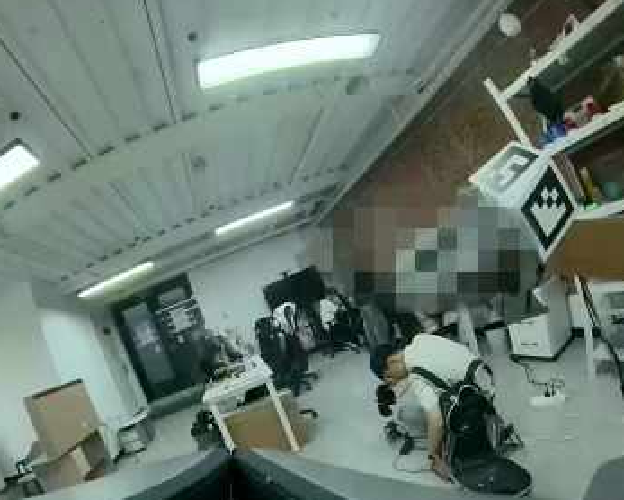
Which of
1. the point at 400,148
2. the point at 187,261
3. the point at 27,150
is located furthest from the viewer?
the point at 187,261

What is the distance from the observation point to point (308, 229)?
563.5 cm

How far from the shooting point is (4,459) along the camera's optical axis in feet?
4.333

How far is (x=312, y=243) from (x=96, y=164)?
13.634 ft

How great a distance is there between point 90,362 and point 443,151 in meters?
5.613

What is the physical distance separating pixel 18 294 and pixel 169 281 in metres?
2.554

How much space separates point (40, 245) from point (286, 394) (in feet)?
10.368

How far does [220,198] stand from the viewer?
383.0 cm

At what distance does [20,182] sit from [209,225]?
275.6 centimetres

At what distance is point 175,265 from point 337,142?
130.51 inches

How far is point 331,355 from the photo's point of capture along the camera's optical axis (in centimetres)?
496.0

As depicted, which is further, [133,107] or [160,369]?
[160,369]

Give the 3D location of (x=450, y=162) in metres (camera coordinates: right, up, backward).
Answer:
(1.562, 1.003, -3.153)

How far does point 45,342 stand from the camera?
215.3 cm

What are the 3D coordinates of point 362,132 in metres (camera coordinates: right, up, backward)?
(0.740, 1.643, -3.973)

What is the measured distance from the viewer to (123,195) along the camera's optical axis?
2.434 metres

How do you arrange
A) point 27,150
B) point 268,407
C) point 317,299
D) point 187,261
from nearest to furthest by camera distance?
1. point 27,150
2. point 268,407
3. point 187,261
4. point 317,299

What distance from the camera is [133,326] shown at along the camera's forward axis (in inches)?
156.40

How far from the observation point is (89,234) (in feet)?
8.524

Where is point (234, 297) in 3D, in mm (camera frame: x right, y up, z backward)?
(-1379, -842, -4759)

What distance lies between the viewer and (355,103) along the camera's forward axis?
3.201 meters

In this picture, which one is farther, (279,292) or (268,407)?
(279,292)

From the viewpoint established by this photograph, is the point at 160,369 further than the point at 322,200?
No
